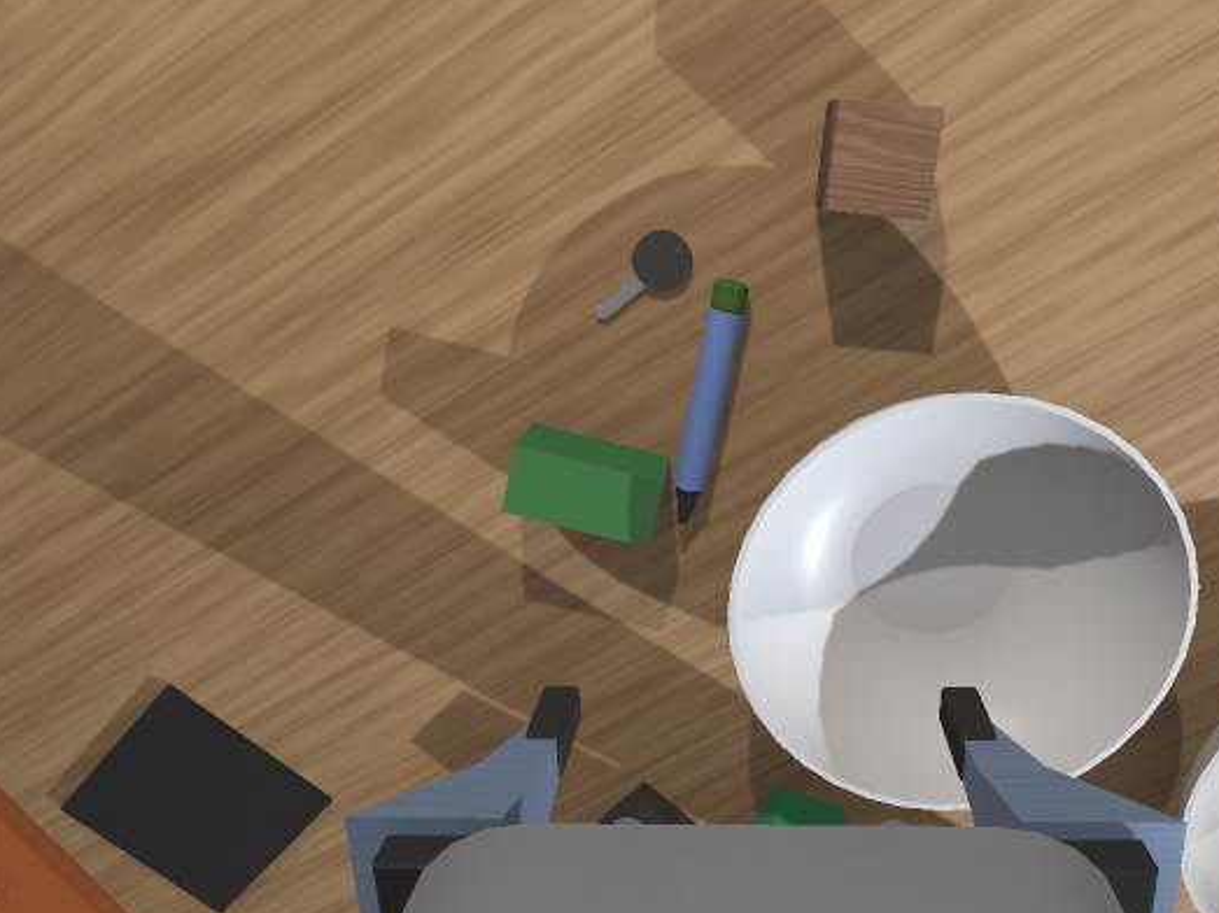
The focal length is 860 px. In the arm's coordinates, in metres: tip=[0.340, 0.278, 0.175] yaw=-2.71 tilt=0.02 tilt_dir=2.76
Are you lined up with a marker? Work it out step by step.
Marker: pixel (709, 394)
Going straight down, the gripper lands at: (748, 386)
Error right in the image ≈ -0.017 m
Error up in the image ≈ 0.000 m
Image right, in the arm's axes = (cos(yaw), sin(yaw)) = (cos(-2.71), sin(-2.71)) = (-0.908, -0.418)
Image up, in the arm's axes = (-sin(yaw), cos(yaw)) = (0.418, -0.908)
Move = error right · image right + error up · image up = -0.017 · (-0.908, -0.418) + 0.000 · (0.418, -0.908) = (0.015, 0.007) m
Goal = tip + move = (0.340, 0.278) + (0.015, 0.007) = (0.355, 0.285) m
Length of the move = √(0.015² + 0.007²) = 0.017 m
Lined up (within 0.02 m)? 0.017 < 0.02, so yes
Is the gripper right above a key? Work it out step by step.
Key: pixel (653, 269)
Going straight down, the gripper lands at: (748, 386)
Error right in the image ≈ -0.040 m
Error up in the image ≈ 0.054 m
Image right, in the arm's axes = (cos(yaw), sin(yaw)) = (cos(-2.71), sin(-2.71)) = (-0.908, -0.418)
Image up, in the arm's axes = (-sin(yaw), cos(yaw)) = (0.418, -0.908)
Move = error right · image right + error up · image up = -0.040 · (-0.908, -0.418) + 0.054 · (0.418, -0.908) = (0.059, -0.032) m
Goal = tip + move = (0.340, 0.278) + (0.059, -0.032) = (0.399, 0.246) m
Length of the move = √(0.059² + (-0.032)²) = 0.067 m
Lined up (within 0.02 m)? 0.067 ≥ 0.02, so no
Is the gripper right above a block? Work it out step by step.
Block: pixel (586, 483)
Going straight down, the gripper lands at: (748, 386)
Error right in the image ≈ -0.071 m
Error up in the image ≈ -0.034 m
Image right, in the arm's axes = (cos(yaw), sin(yaw)) = (cos(-2.71), sin(-2.71)) = (-0.908, -0.418)
Image up, in the arm's axes = (-sin(yaw), cos(yaw)) = (0.418, -0.908)
Move = error right · image right + error up · image up = -0.071 · (-0.908, -0.418) + (-0.034) · (0.418, -0.908) = (0.050, 0.061) m
Goal = tip + move = (0.340, 0.278) + (0.050, 0.061) = (0.390, 0.339) m
Length of the move = √(0.050² + 0.061²) = 0.079 m
Lined up (within 0.02 m)? 0.079 ≥ 0.02, so no
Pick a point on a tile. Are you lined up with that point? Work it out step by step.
Tile: pixel (196, 800)
Going straight down, the gripper lands at: (748, 386)
Error right in the image ≈ -0.294 m
Error up in the image ≈ -0.222 m
Image right, in the arm's axes = (cos(yaw), sin(yaw)) = (cos(-2.71), sin(-2.71)) = (-0.908, -0.418)
Image up, in the arm's axes = (-sin(yaw), cos(yaw)) = (0.418, -0.908)
Move = error right · image right + error up · image up = -0.294 · (-0.908, -0.418) + (-0.222) · (0.418, -0.908) = (0.174, 0.324) m
Goal = tip + move = (0.340, 0.278) + (0.174, 0.324) = (0.514, 0.602) m
Length of the move = √(0.174² + 0.324²) = 0.368 m
Lined up (within 0.02 m)? 0.368 ≥ 0.02, so no
